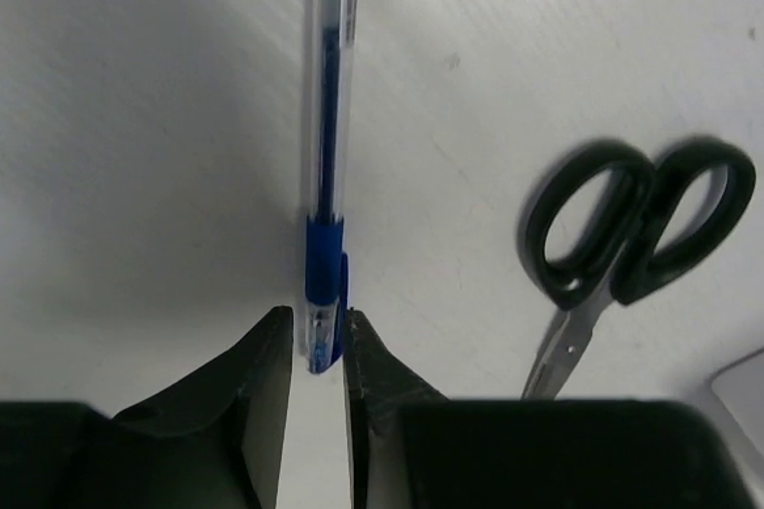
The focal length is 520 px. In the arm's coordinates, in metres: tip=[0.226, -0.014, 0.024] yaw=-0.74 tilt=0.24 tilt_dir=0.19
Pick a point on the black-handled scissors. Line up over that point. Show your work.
Black-handled scissors: pixel (616, 264)
Spot straight below the gripper: (312, 295)
Gap right in the picture ≈ 0.101 m
Gap up in the picture ≈ -0.001 m
Picture right, in the arm's axes = (cos(yaw), sin(yaw)) = (cos(-0.74), sin(-0.74)) = (0.738, -0.674)
Picture up, in the arm's axes = (-sin(yaw), cos(yaw)) = (0.674, 0.738)
Move = gap right · picture right + gap up · picture up = 0.101 · (0.738, -0.674) + (-0.001) · (0.674, 0.738) = (0.074, -0.069) m
New position = tip + move = (0.226, -0.014) + (0.074, -0.069) = (0.300, -0.083) m
Distance to move = √(0.074² + (-0.069)²) = 0.101 m
Lined up before the move (within 0.02 m)? 0.101 ≥ 0.02, so no
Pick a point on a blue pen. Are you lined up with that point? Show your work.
Blue pen: pixel (328, 53)
Spot straight below the gripper: (312, 295)
Gap right in the picture ≈ 0.005 m
Gap up in the picture ≈ 0.070 m
Picture right, in the arm's axes = (cos(yaw), sin(yaw)) = (cos(-0.74), sin(-0.74)) = (0.738, -0.674)
Picture up, in the arm's axes = (-sin(yaw), cos(yaw)) = (0.674, 0.738)
Move = gap right · picture right + gap up · picture up = 0.005 · (0.738, -0.674) + 0.070 · (0.674, 0.738) = (0.051, 0.048) m
New position = tip + move = (0.226, -0.014) + (0.051, 0.048) = (0.277, 0.034) m
Distance to move = √(0.051² + 0.048²) = 0.070 m
Lined up (within 0.02 m)? 0.070 ≥ 0.02, so no
